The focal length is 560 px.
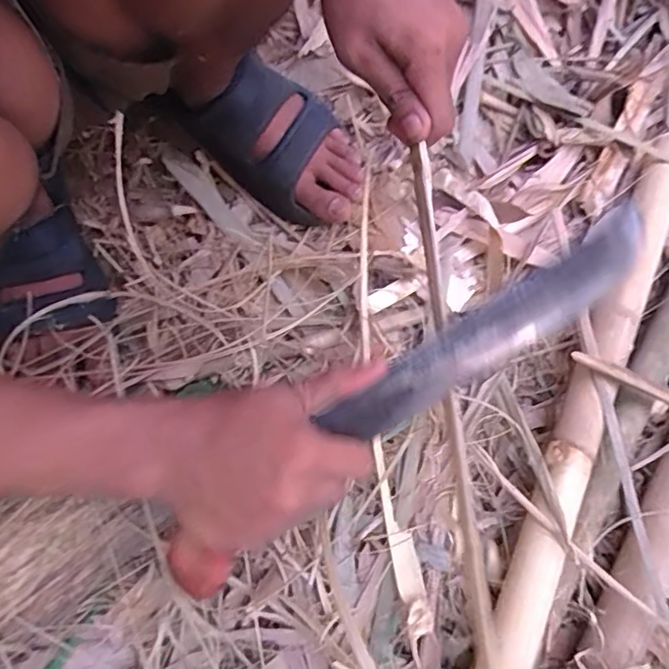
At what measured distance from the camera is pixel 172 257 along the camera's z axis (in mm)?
562

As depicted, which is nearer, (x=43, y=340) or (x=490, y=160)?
(x=43, y=340)

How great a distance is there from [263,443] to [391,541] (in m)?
0.277

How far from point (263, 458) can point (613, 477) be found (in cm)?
38.6

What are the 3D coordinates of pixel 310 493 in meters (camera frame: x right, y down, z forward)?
(-0.013, 0.085, 0.302)

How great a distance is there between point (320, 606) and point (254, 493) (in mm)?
272

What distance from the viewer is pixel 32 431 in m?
0.293

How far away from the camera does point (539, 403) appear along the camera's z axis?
592mm

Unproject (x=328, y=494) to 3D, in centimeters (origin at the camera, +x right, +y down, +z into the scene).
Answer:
(-0.4, 8.9, 31.3)

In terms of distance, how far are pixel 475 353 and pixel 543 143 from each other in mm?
374

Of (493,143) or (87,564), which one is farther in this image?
(493,143)

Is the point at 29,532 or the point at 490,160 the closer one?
the point at 29,532

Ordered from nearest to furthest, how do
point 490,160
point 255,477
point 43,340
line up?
point 255,477 < point 43,340 < point 490,160

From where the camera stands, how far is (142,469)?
0.303m

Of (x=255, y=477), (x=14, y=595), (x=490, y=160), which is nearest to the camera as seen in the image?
(x=255, y=477)

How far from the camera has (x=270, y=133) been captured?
1.790 feet

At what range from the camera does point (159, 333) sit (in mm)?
510

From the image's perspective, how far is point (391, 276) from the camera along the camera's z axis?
0.567 m

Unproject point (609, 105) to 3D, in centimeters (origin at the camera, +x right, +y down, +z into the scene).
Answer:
(31.1, -25.9, 63.6)

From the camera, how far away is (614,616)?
49.7 cm

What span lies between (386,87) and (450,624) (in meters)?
0.476

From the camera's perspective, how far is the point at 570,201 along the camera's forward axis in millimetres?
626

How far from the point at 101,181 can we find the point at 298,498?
42.1 cm
